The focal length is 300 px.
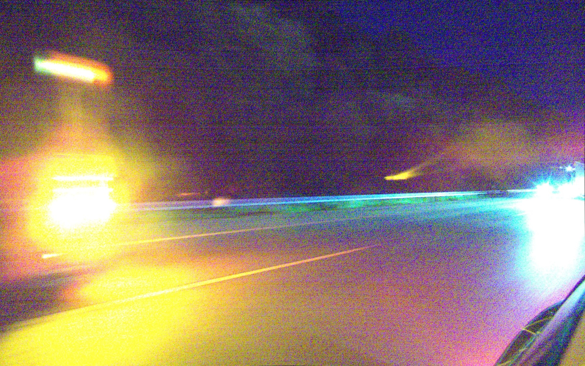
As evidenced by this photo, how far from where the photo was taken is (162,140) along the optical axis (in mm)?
15742

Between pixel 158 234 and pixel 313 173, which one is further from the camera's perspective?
pixel 313 173

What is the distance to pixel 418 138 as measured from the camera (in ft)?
136

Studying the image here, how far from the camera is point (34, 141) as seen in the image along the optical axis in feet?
14.7

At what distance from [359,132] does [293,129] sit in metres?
5.43

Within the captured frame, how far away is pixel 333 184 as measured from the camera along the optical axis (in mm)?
20976

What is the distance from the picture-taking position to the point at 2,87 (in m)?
4.79

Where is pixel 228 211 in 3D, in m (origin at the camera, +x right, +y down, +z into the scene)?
(-2.89, 1.47, 14.47)

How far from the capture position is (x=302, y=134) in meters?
22.8

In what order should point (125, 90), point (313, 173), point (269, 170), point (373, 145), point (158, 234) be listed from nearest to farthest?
point (125, 90) → point (158, 234) → point (269, 170) → point (313, 173) → point (373, 145)

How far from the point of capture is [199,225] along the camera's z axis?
412 inches

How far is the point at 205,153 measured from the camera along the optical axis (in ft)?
51.2

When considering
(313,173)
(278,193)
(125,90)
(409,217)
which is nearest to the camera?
(125,90)

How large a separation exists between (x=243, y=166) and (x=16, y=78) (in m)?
12.6

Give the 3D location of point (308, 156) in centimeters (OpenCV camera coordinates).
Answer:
(142, -161, 2169)

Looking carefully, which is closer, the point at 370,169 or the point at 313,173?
the point at 313,173

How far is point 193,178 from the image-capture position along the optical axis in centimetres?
1485

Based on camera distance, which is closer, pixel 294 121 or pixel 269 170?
pixel 269 170

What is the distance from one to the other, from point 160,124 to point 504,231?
17536mm

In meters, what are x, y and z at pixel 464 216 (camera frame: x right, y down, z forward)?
(7.90, 1.59, 13.58)

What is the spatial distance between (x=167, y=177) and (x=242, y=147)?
435 cm

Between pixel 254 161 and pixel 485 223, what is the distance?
1126cm

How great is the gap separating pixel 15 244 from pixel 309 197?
43.6 feet
